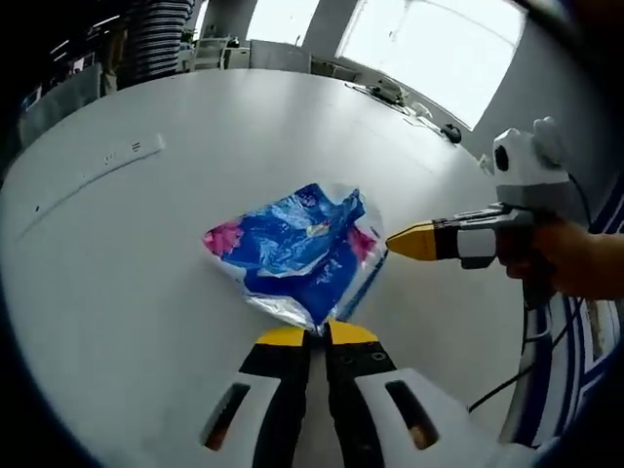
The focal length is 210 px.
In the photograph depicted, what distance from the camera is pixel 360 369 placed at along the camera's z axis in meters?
0.07

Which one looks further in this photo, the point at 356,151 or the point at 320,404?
the point at 356,151

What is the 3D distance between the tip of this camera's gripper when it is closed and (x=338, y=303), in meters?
0.02

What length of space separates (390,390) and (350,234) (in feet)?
0.42

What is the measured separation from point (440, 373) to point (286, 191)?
0.774 ft

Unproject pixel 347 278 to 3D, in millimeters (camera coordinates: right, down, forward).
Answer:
(21, 34, 143)

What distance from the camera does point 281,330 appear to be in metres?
0.10

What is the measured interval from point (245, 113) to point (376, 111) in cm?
52.0

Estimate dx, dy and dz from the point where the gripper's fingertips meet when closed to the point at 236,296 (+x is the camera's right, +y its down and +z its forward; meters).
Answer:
(-0.053, -0.006, 0.003)

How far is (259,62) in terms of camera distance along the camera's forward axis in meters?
2.21

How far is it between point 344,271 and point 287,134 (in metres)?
0.24

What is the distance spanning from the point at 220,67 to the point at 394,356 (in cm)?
326.7

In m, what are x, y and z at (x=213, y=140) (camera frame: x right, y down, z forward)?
(-0.140, -0.121, 0.230)

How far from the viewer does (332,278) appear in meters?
0.14

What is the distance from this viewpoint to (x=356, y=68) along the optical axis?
1.73m

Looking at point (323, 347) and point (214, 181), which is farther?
point (214, 181)

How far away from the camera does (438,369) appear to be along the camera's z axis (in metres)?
0.13

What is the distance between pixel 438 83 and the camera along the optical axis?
132.3 cm

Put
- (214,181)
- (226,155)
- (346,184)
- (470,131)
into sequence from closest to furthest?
(214,181) < (226,155) < (346,184) < (470,131)

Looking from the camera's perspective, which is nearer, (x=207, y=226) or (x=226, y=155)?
(x=207, y=226)

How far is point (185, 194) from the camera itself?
0.17 metres

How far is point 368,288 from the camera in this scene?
0.16 metres

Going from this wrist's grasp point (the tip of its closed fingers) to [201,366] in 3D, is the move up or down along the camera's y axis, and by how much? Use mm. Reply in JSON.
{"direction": "down", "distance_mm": 32}

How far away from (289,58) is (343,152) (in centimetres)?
306.8

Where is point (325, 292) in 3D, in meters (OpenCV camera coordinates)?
(0.005, 0.040, 0.128)

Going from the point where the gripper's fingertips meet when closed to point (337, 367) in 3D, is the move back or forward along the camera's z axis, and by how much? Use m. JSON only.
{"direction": "back", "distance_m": 0.057}

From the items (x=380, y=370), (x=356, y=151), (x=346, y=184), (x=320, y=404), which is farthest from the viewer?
(x=356, y=151)
